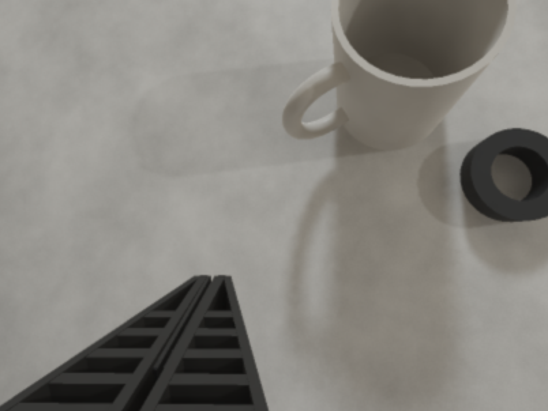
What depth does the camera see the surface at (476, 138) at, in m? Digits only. 0.193
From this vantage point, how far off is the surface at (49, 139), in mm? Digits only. 262
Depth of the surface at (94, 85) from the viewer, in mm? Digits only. 259
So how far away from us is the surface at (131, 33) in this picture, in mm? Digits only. 257
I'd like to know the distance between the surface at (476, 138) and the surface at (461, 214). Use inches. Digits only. 2.0
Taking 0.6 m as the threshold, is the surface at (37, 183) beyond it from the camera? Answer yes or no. no
